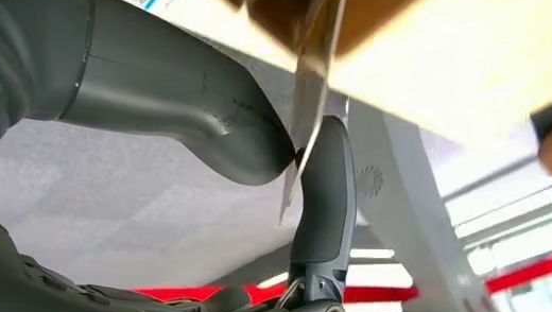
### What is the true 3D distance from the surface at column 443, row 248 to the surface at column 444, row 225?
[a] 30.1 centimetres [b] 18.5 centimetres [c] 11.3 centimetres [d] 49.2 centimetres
[c]

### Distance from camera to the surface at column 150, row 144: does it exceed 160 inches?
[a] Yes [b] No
[b]

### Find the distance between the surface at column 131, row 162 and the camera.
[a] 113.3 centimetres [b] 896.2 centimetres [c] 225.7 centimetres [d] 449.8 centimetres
[c]

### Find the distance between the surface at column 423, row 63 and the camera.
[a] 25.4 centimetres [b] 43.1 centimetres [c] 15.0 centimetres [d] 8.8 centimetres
[b]

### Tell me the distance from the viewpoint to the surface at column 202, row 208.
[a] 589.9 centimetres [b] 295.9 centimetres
[b]

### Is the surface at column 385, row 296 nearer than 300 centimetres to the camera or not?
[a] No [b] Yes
[b]

